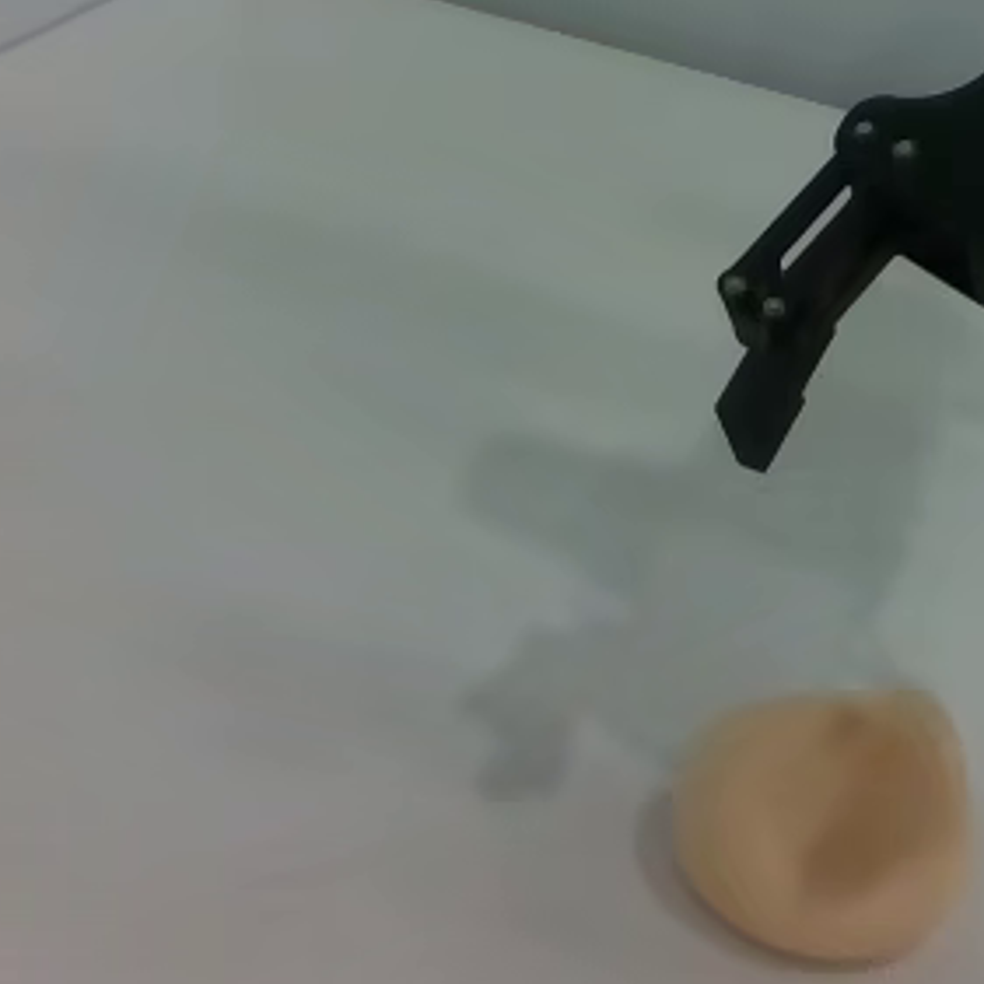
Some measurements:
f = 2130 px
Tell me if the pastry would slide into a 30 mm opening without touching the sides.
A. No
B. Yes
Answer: A.
